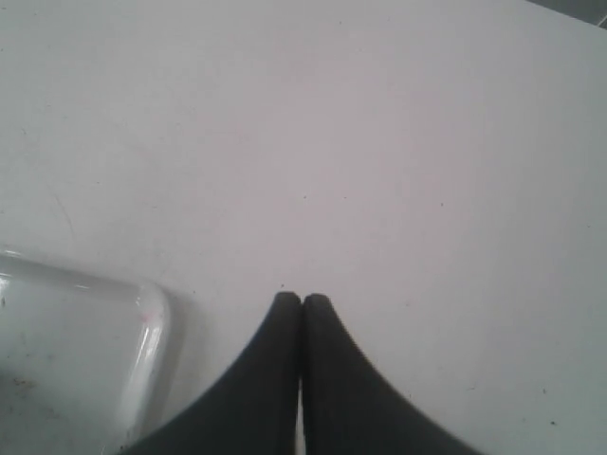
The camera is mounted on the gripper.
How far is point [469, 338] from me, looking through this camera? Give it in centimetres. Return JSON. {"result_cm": 31.8}
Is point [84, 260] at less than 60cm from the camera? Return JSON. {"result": true}
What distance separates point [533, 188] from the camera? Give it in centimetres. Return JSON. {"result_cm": 36.3}
